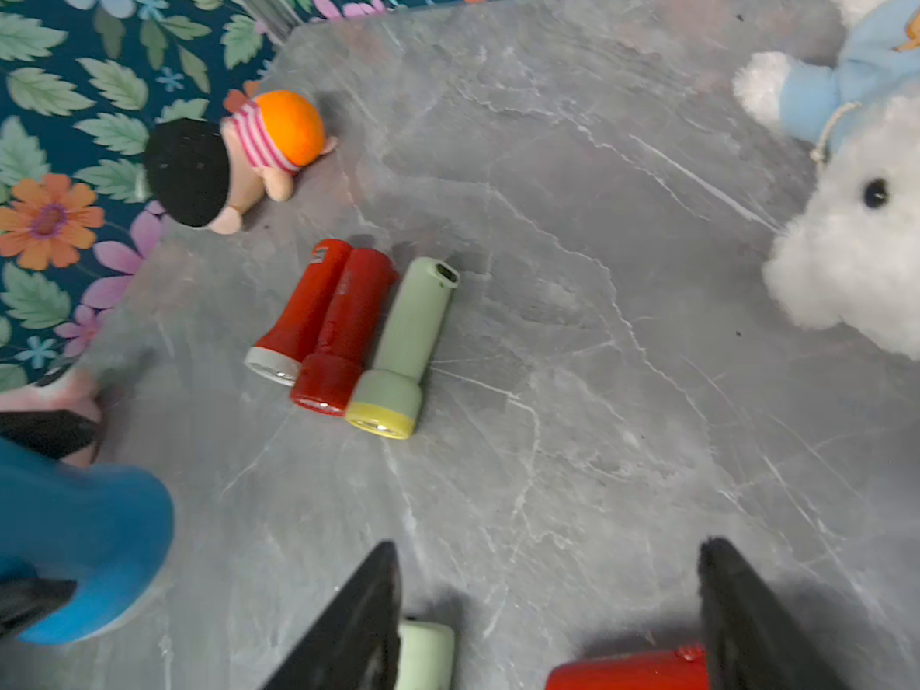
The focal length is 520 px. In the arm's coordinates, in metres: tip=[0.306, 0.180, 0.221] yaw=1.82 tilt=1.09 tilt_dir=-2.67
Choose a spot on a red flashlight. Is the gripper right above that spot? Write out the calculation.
Red flashlight: pixel (334, 365)
Where the gripper would land: (706, 617)
Offset right in the picture ~ -0.232 m
Offset up in the picture ~ 0.145 m
Picture right, in the arm's axes = (cos(yaw), sin(yaw)) = (cos(1.82), sin(1.82)) = (-0.247, 0.969)
Picture up, in the arm's axes = (-sin(yaw), cos(yaw)) = (-0.969, -0.247)
Move = offset right * picture right + offset up * picture up = -0.232 * (-0.247, 0.969) + 0.145 * (-0.969, -0.247) = (-0.083, -0.261) m
Target = tip + move = (0.306, 0.180) + (-0.083, -0.261) = (0.223, -0.081) m
Distance to move = sqrt((-0.083)**2 + (-0.261)**2) = 0.274 m
Lined up (within 0.02 m)? 0.274 >= 0.02, so no
